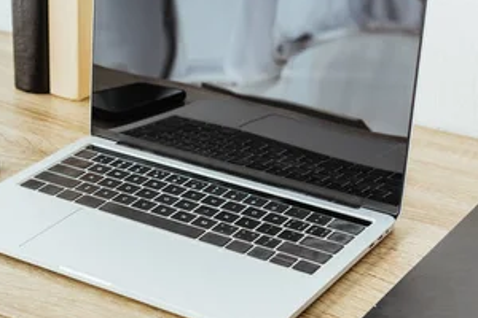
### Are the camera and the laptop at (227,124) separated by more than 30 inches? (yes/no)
Yes.

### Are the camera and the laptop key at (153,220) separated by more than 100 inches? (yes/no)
No.

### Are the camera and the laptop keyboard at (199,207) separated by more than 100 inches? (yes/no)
No.

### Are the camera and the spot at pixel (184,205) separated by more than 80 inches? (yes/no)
No.

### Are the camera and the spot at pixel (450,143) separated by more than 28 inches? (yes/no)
Yes.

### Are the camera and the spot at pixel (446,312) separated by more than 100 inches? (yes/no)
No.

